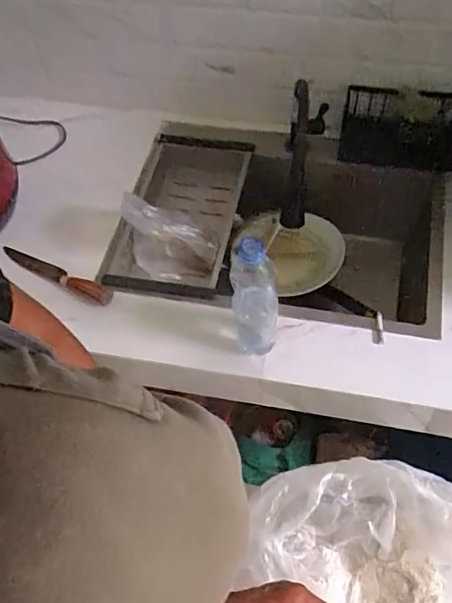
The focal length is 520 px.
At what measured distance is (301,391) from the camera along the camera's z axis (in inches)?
32.79

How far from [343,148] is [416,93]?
0.18 m

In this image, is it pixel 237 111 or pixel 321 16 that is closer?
pixel 321 16

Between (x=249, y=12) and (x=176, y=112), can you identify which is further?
(x=176, y=112)

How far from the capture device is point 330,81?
1035mm

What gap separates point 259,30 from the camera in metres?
1.05

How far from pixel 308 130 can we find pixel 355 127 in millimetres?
98

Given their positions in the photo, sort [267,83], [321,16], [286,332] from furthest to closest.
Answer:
1. [267,83]
2. [321,16]
3. [286,332]

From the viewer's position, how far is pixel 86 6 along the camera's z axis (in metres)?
1.09

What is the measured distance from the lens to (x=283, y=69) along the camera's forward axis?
1.07 meters

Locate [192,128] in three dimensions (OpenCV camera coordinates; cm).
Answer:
(-7.2, -39.1, 122.9)

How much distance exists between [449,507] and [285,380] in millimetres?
383

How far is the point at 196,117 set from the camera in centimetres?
121.3

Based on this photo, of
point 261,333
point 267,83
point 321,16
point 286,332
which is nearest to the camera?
point 261,333

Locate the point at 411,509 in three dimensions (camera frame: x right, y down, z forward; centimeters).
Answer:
(19.1, 21.4, 50.2)

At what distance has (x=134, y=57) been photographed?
3.762 ft

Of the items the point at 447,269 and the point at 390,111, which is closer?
the point at 447,269

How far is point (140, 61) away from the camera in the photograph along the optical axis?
1148 mm

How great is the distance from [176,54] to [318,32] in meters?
0.29

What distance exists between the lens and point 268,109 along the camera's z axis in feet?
3.72

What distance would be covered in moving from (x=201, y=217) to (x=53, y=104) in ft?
1.63

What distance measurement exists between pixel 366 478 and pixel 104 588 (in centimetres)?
39.8

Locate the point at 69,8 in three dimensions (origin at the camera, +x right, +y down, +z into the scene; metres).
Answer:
(-0.306, -0.578, 1.102)
